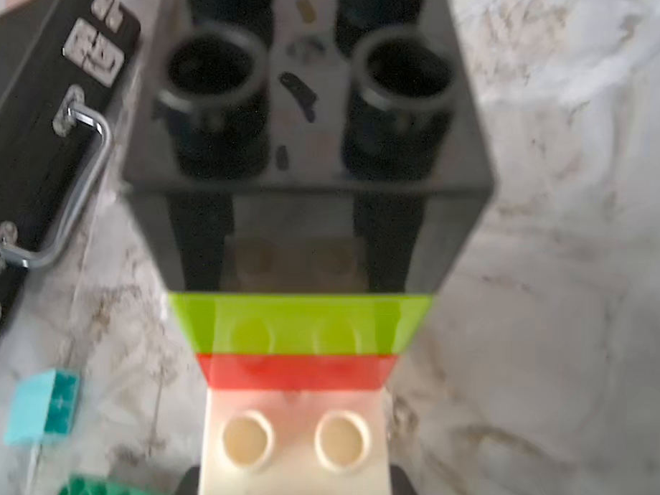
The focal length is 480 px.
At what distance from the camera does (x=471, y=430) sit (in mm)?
149

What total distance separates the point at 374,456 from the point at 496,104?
5.52 inches

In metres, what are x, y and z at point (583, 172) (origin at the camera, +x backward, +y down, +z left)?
(-0.158, -0.023, -0.079)

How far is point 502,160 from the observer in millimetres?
174

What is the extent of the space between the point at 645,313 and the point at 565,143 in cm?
5.6

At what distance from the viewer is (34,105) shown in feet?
1.029

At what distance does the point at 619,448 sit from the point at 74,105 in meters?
0.356

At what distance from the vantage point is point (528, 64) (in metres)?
0.182

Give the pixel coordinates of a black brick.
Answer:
(310, 87)

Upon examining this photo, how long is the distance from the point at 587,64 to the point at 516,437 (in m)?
0.117

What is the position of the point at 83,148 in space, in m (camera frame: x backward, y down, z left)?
(-0.342, -0.069, 0.184)

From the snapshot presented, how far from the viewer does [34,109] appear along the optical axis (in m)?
0.313

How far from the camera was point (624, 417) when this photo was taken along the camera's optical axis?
0.132 meters

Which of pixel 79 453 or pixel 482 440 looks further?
pixel 79 453

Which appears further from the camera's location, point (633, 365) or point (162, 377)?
point (162, 377)

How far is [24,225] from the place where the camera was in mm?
319

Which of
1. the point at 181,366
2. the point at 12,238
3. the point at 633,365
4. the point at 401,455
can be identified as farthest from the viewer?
the point at 12,238

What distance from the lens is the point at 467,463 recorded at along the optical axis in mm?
147
